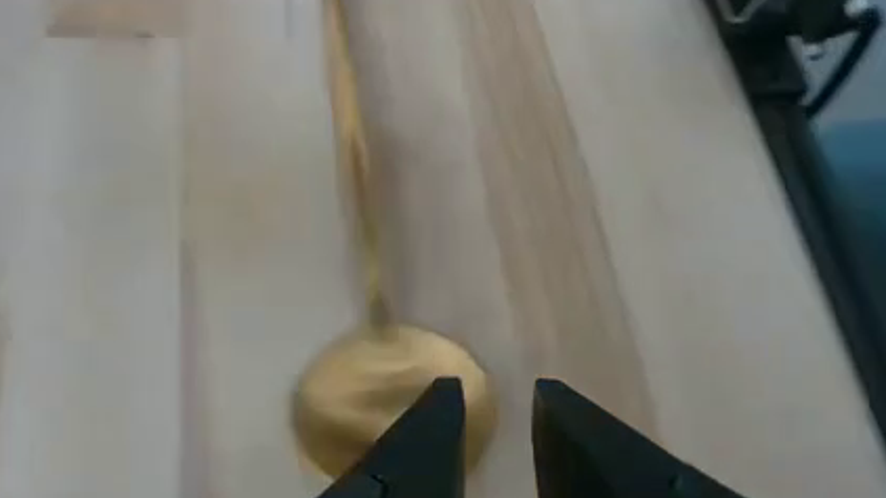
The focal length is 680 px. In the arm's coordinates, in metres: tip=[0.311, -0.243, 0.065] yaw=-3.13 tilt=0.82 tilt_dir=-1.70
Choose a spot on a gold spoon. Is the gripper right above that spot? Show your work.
Gold spoon: at (370, 375)
Where the gripper would land: (439, 486)
Offset right in the picture ≈ -0.020 m
Offset up in the picture ≈ 0.022 m
Picture right, in the arm's axes = (cos(yaw), sin(yaw)) = (cos(-3.13), sin(-3.13)) = (-1.000, -0.012)
Picture up, in the arm's axes = (-sin(yaw), cos(yaw)) = (0.012, -1.000)
Move = offset right * picture right + offset up * picture up = -0.020 * (-1.000, -0.012) + 0.022 * (0.012, -1.000) = (0.020, -0.022) m
New position = tip + move = (0.311, -0.243) + (0.020, -0.022) = (0.331, -0.265) m
Distance to move = sqrt(0.020^2 + (-0.022)^2) = 0.030 m
Lined up (within 0.02 m)? 0.030 >= 0.02, so no
